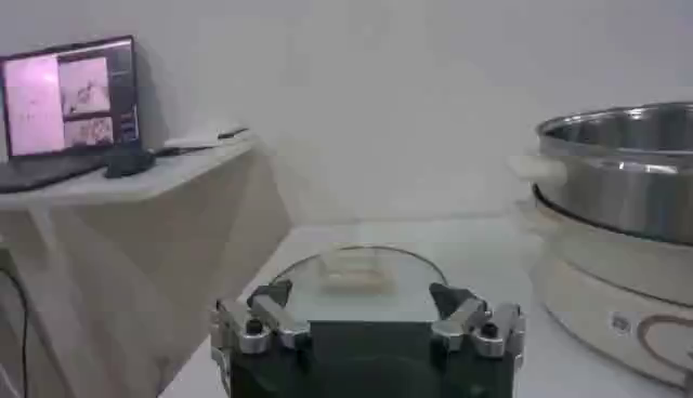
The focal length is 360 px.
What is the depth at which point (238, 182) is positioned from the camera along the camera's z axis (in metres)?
0.85

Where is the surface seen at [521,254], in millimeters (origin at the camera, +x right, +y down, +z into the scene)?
(291, 91, 583)

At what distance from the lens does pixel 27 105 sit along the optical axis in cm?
82.3

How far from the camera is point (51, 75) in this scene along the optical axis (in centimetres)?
80.5

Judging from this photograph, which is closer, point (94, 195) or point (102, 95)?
point (94, 195)

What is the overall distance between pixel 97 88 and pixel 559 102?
3.132 feet

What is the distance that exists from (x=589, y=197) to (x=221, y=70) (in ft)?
2.37

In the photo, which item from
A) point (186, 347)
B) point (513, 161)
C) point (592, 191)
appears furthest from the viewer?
point (186, 347)

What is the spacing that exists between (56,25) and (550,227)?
107.4 centimetres

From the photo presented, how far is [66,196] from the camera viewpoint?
501mm

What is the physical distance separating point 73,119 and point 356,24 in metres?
0.67

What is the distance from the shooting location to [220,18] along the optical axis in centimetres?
73.8

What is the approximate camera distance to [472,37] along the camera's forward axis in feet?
2.14

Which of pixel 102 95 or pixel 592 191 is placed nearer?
pixel 592 191

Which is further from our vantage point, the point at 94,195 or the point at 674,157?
the point at 94,195

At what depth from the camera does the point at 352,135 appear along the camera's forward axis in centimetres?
76.1

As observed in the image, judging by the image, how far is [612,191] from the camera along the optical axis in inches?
12.01

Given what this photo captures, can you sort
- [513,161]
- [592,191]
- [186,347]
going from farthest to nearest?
[186,347] > [513,161] > [592,191]

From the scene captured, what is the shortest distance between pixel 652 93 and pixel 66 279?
5.032ft

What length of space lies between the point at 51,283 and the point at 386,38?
4.045 feet

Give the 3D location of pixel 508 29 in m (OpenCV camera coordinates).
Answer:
(0.295, -0.305, 0.637)

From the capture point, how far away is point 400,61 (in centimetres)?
69.2

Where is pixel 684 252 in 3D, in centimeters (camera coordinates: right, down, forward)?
(26.6, 4.2, 27.8)
